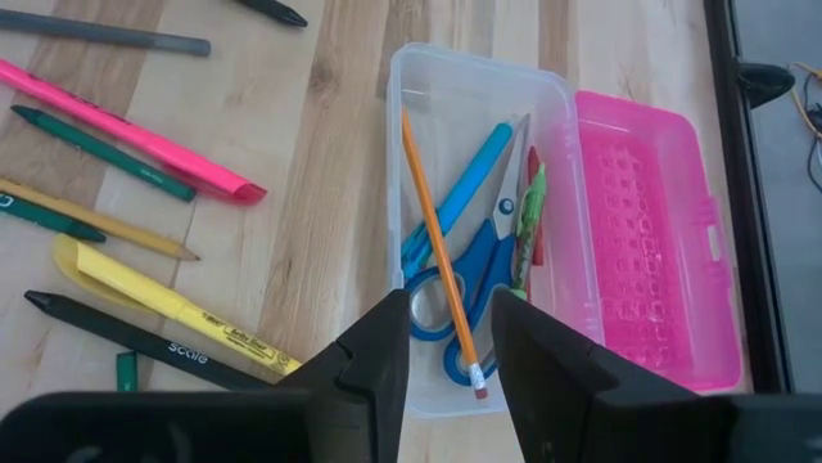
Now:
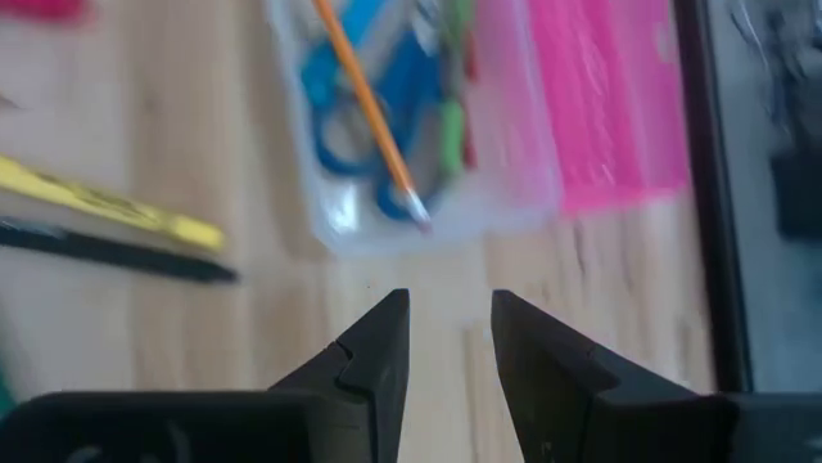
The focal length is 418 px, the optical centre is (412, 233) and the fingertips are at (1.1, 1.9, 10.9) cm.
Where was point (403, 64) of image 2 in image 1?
[479, 246]
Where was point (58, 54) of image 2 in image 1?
[230, 223]
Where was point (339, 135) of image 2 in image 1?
[422, 305]
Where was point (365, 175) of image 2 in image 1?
[438, 342]
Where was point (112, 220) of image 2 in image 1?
[242, 354]
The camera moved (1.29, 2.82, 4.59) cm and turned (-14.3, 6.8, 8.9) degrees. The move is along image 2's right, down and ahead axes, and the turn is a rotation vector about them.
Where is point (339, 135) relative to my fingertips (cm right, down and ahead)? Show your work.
Match in image 1: (422, 305)
Lens distortion: small
Without the rotation = (422, 305) rotated by (14.3, -6.8, -8.9) degrees = (375, 202)
Parallax in y = 202 - 135 = 67 px
Pixels from centre = 202 - 233 = -31 px
Depth = (focal length * move down - pixels from centre * move ahead) / parallax = (418 * 2.82 - (-31) * 4.59) / 67 = (1178.76 - (-142.29)) / 67 = 1321.05 / 67 = 19.7 cm
Right of the camera = (x - centre x) * depth / focal length = (339 - 412) * 19.7 / 418 = -3.4 cm
Down from the camera = (y - centre y) * depth / focal length = (135 - 233) * 19.7 / 418 = -4.6 cm
From the fingertips = (right, down, depth) - fingertips = (-3.4, -4.6, 19.7) - (1.1, 1.9, 10.9) = (-4.5, -6.5, 8.8) cm
If I closed now, would that point be between the fingertips? no
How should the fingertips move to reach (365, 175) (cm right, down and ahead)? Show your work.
Match in image 1: (438, 342)
Lens distortion: small
Without the rotation = (438, 342) rotated by (14.3, -6.8, -8.9) degrees = (396, 234)
Parallax in y = 234 - 175 = 59 px
Pixels from centre = 234 - 233 = 1 px
Depth = (focal length * move down - pixels from centre * move ahead) / parallax = (418 * 2.82 - 1 * 4.59) / 59 = (1178.76 - 4.59) / 59 = 1174.17 / 59 = 19.9 cm
Right of the camera = (x - centre x) * depth / focal length = (365 - 412) * 19.9 / 418 = -2.2 cm
Down from the camera = (y - centre y) * depth / focal length = (175 - 233) * 19.9 / 418 = -2.8 cm
From the fingertips = (right, down, depth) - fingertips = (-2.2, -2.8, 19.9) - (1.1, 1.9, 10.9) = (-3.3, -4.7, 9.0) cm
If I closed now, would that point be between the fingertips? no
